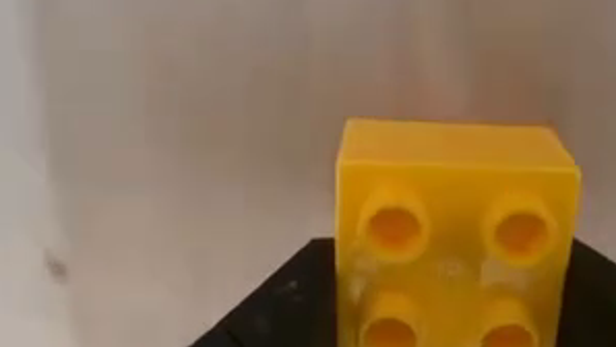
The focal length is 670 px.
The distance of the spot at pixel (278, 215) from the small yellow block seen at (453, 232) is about 45 mm.
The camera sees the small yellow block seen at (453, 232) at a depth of 88 mm.
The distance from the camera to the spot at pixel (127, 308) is 136 mm.
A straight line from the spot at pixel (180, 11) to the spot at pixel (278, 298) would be 56 mm long.
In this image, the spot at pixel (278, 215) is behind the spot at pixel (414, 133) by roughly 24 mm.
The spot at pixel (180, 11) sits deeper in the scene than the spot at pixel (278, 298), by 31 mm.
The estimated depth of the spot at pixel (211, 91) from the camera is 119 mm.
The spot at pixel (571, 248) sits 95 mm from the camera.
